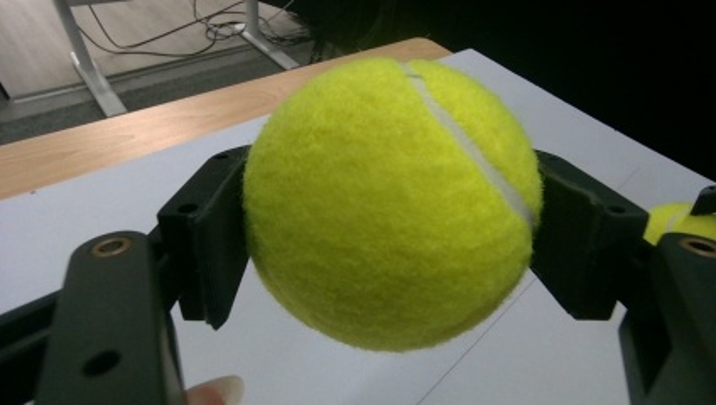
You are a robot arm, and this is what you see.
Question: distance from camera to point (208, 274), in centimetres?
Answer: 7.4 centimetres.

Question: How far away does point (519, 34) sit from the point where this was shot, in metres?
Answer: 1.159 metres.

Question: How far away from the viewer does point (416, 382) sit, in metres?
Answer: 0.232 metres.

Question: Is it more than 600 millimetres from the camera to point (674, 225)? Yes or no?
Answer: No.

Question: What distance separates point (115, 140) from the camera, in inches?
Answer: 14.2 inches.

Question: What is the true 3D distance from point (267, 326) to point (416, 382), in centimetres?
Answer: 10.2 centimetres.

